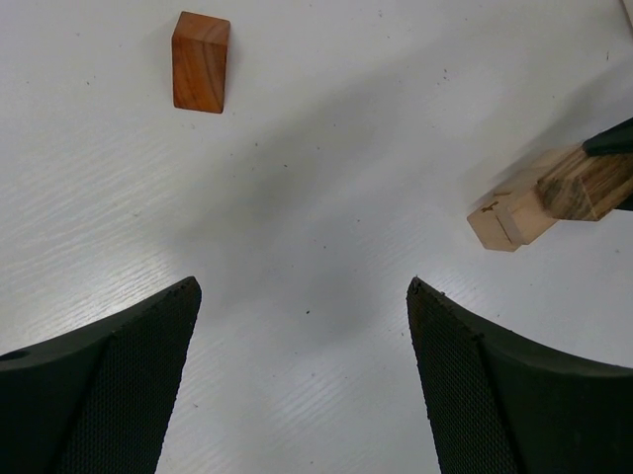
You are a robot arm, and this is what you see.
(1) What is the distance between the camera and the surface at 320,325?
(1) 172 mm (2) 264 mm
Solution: 2
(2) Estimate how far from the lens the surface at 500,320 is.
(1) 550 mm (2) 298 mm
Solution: 2
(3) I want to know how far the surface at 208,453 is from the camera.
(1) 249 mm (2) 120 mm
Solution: 1
